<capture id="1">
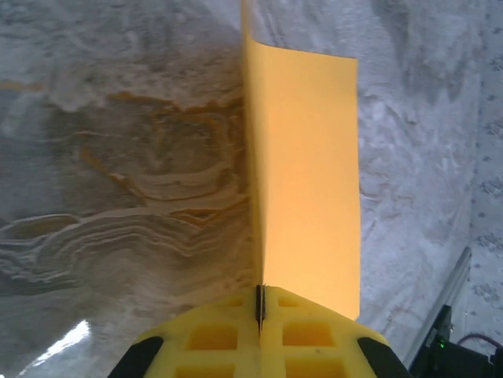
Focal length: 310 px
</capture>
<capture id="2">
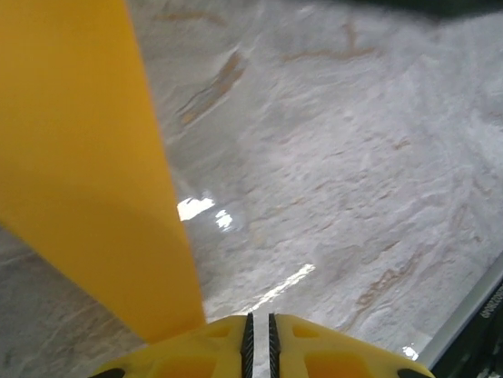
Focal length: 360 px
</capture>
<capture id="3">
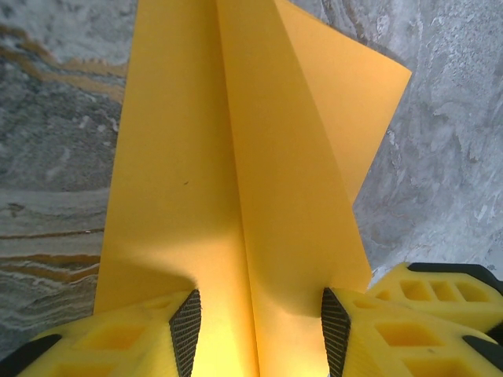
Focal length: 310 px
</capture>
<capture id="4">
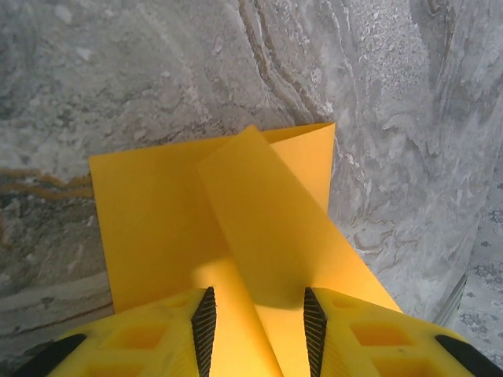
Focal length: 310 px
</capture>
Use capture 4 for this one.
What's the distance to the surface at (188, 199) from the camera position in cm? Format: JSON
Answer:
{"answer_cm": 8.4}
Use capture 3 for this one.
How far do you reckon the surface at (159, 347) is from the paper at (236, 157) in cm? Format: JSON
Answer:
{"answer_cm": 4.5}
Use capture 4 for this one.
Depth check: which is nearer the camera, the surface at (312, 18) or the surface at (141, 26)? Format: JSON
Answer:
{"answer": "surface at (141, 26)"}
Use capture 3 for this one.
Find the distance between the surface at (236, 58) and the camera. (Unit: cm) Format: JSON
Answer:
{"answer_cm": 6.5}
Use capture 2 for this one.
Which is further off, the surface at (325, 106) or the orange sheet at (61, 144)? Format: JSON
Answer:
{"answer": "surface at (325, 106)"}
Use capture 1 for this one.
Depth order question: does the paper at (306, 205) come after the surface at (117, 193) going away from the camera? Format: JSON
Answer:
{"answer": true}
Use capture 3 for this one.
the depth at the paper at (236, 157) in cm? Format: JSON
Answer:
{"answer_cm": 7.7}
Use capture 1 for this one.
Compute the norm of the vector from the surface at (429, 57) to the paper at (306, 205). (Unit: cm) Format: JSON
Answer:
{"answer_cm": 25.5}
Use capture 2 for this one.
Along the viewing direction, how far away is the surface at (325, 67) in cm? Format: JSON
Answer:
{"answer_cm": 11.0}
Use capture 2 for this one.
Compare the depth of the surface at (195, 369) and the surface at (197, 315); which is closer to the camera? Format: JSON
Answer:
{"answer": "surface at (195, 369)"}
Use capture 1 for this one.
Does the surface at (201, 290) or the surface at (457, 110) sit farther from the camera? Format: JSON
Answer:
{"answer": "surface at (457, 110)"}
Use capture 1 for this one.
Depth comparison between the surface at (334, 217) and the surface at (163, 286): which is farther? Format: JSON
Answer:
{"answer": "surface at (334, 217)"}
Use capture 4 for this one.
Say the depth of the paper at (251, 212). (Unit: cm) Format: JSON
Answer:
{"answer_cm": 9.1}
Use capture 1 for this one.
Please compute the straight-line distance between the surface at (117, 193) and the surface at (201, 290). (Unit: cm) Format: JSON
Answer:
{"answer_cm": 5.4}
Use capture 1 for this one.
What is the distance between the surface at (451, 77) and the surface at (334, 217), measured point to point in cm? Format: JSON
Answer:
{"answer_cm": 32.1}
